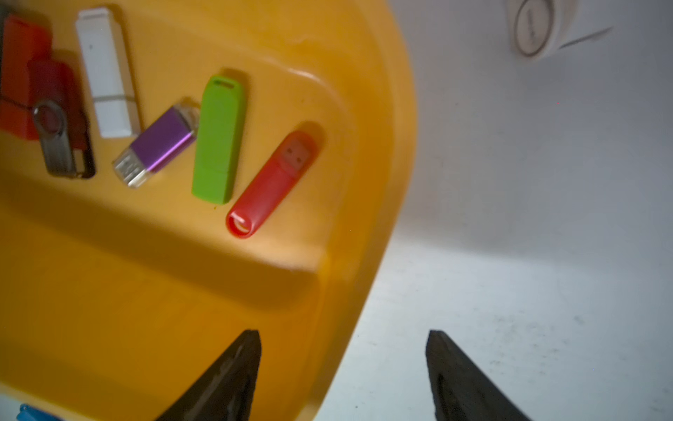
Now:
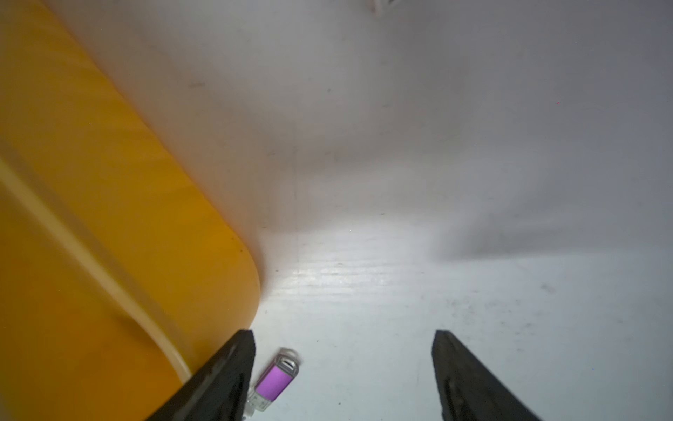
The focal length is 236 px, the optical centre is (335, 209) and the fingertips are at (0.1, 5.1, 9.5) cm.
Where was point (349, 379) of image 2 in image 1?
[377, 381]
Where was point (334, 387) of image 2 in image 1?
[357, 388]
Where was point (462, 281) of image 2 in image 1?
[513, 300]
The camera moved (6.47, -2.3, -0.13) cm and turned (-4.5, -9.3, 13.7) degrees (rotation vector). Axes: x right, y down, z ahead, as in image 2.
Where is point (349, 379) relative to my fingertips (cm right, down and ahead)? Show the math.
In image 1: (377, 381)
Lens distortion: small
Corrected for the turn = (377, 381) rotated by (4.5, 9.3, -13.7) degrees = (453, 344)
Disparity in x = 453 - 349 = 104 px
Pixels from centre = 453 - 335 = 118 px
Depth = (focal length × move right - pixels from centre × move ahead) / disparity = (236 × 6.47 - 118 × (-0.13)) / 104 = (1526.92 - (-15.34)) / 104 = 1542.26 / 104 = 14.8 cm
Right of the camera ≈ 0.9 cm
Down from the camera ≈ 9.9 cm
Offset = (right, down, depth) - fingertips = (0.9, 9.9, 14.8) - (0.1, 5.1, 9.5) = (0.8, 4.8, 5.3) cm
If I closed now, would that point be between the fingertips? no
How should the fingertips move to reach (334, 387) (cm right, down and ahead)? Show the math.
In image 1: (357, 388)
Lens distortion: small
Corrected for the turn = (357, 388) rotated by (4.5, 9.3, -13.7) degrees = (434, 353)
Disparity in x = 434 - 334 = 100 px
Pixels from centre = 434 - 335 = 99 px
Depth = (focal length × move right - pixels from centre × move ahead) / disparity = (236 × 6.47 - 99 × (-0.13)) / 100 = (1526.92 - (-12.87)) / 100 = 1539.79 / 100 = 15.4 cm
Right of the camera ≈ -0.1 cm
Down from the camera ≈ 10.8 cm
Offset = (right, down, depth) - fingertips = (-0.1, 10.8, 15.4) - (0.1, 5.1, 9.5) = (-0.2, 5.7, 5.9) cm
If I closed now, would that point be between the fingertips? no
